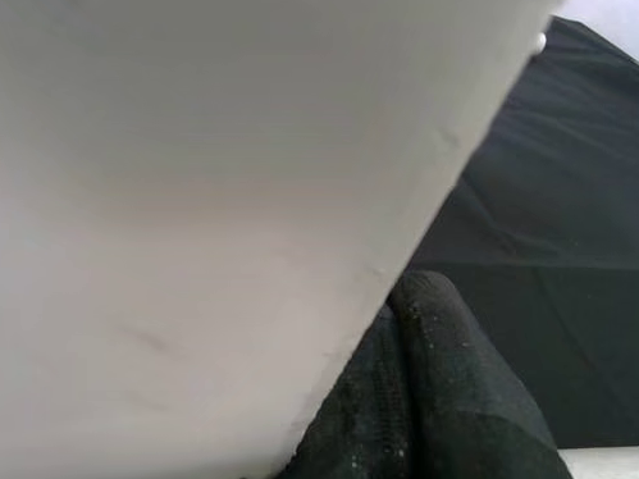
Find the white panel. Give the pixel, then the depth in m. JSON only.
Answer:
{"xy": [200, 196], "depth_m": 0.068}

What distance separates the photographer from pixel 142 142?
0.208 ft

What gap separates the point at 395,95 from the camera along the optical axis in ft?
0.178

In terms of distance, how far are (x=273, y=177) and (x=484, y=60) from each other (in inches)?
1.20

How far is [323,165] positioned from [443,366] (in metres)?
0.029

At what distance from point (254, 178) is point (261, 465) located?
0.036m

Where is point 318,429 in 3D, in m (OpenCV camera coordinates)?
(0.000, 0.023, 0.063)

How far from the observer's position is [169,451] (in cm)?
6.4

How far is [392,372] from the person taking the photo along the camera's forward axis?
6.7cm

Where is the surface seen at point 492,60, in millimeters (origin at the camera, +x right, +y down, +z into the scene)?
(22, -23, 65)

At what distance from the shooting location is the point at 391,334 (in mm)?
71

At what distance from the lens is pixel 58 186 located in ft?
0.215

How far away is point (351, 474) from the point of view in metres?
0.058

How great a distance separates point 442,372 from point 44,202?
0.173ft

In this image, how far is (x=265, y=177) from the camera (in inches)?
2.64
